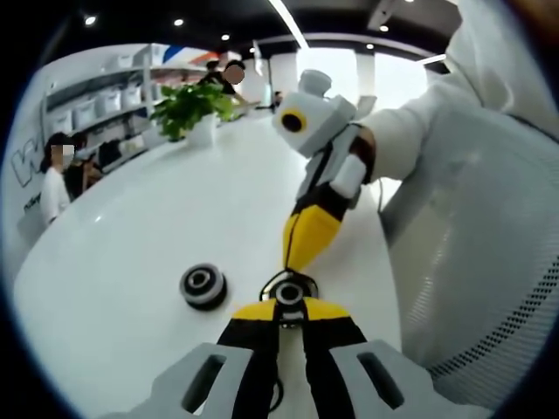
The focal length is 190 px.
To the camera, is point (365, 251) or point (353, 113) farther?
point (365, 251)

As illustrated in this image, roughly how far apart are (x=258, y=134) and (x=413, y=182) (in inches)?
27.00

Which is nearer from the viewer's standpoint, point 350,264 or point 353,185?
point 353,185

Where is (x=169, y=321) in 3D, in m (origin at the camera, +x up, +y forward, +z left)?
(-0.095, 0.119, 0.102)

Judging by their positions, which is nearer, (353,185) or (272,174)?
(353,185)

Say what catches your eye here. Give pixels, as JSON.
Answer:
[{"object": "rubber ring", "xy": [288, 276]}]

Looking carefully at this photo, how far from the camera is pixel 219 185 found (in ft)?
1.105

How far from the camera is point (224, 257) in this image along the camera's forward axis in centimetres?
18.6

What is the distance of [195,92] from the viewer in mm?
535

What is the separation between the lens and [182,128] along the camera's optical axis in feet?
1.969

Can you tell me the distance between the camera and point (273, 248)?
0.195 m

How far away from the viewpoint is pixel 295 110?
0.158 m

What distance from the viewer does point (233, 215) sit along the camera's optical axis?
250mm

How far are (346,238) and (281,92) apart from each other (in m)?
5.241

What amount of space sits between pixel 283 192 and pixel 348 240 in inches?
5.40

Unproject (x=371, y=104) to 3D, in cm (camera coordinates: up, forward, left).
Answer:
(54.3, 73.5, -42.9)

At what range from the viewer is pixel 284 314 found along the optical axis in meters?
0.113

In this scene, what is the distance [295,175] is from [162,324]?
315 mm
